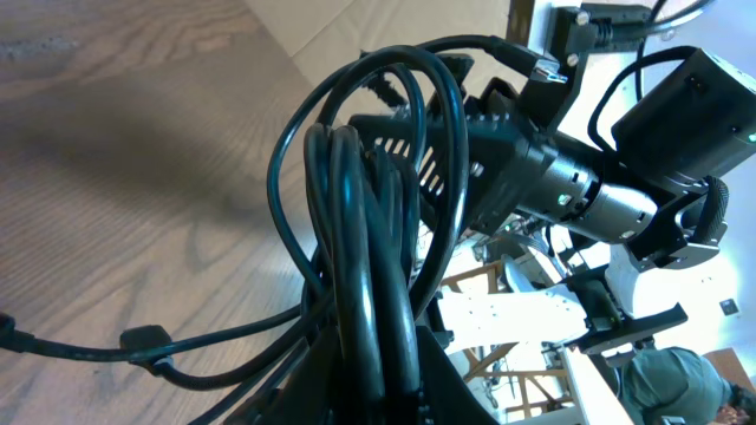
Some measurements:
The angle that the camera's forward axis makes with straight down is 65 degrees.
